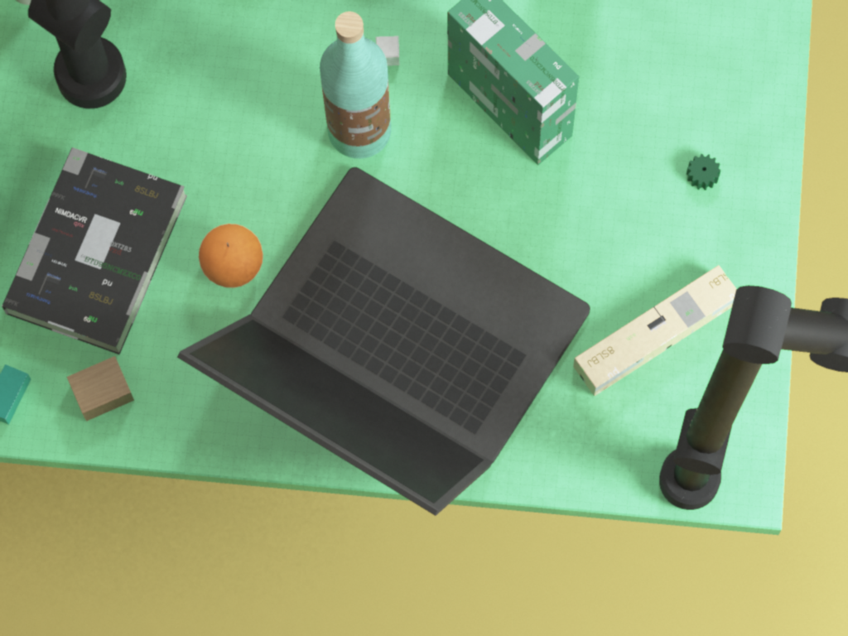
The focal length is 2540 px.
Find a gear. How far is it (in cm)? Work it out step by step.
Pixel: (703, 171)
Opposite edges: (699, 189), (707, 155)
Size in the image = √((707 - 699)² + (189 - 155)²) = 35 px
Actual size ≈ 4.3 cm
Depth = focal length × actual size / size in the image = 2540 × 4.3 / 35 = 312.1 cm
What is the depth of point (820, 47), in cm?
399.5
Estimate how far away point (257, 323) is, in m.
2.928
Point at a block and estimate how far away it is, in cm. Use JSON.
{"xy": [12, 391], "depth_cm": 290.7}
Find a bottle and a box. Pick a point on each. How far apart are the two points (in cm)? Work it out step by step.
Bottle: at (355, 91), depth ≈ 282.9 cm
Box: at (655, 330), depth ≈ 290.6 cm
Offset in the image plane ≈ 43.2 cm
Depth offset = 290.6 - 282.9 = 7.7 cm
Total distance = √(offset in the image plane² + depth offset²) = √(43.2² + 7.7²) = 43.9 cm
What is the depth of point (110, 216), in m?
2.962
